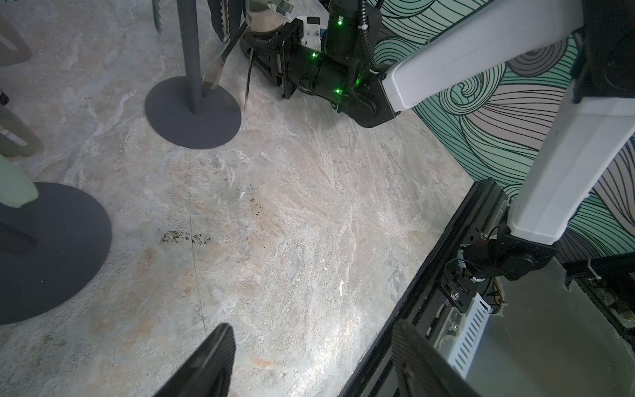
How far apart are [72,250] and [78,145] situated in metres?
0.134

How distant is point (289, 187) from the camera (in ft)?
1.253

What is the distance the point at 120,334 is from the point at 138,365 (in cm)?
3.6

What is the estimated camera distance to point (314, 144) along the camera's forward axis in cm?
44.2

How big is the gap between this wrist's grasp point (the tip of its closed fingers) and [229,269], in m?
0.235

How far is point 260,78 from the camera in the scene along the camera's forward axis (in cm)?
45.8

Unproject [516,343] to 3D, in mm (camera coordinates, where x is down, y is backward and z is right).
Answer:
(259, -433, 398)

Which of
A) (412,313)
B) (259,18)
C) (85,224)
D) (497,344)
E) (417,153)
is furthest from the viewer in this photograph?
(417,153)

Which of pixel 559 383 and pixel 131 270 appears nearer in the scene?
pixel 131 270

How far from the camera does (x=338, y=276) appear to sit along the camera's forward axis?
35.3 centimetres

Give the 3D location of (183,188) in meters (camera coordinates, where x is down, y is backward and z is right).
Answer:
(-0.018, -0.317, -0.186)

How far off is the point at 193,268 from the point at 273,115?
0.288 metres

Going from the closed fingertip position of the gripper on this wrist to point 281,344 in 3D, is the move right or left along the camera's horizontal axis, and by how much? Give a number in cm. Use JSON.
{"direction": "left", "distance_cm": 4.1}

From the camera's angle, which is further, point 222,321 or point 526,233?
point 526,233

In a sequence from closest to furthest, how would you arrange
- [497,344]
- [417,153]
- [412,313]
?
[412,313] → [497,344] → [417,153]

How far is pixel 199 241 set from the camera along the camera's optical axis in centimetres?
29.9

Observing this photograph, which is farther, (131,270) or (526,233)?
(526,233)

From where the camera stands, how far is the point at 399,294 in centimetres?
38.3

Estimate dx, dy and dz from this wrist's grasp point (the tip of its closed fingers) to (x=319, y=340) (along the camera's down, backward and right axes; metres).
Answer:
(0.128, -0.212, 0.009)

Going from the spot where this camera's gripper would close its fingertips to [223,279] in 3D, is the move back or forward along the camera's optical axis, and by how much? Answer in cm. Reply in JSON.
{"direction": "forward", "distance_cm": 19.6}

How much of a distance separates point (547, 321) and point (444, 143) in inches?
18.69

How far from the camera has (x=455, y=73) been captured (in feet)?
0.886

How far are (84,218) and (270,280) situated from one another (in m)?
0.232

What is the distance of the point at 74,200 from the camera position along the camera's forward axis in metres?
0.264

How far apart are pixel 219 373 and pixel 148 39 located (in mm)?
526

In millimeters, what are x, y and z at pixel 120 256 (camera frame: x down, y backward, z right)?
(60, -261, -227)

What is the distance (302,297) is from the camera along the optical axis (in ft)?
1.048
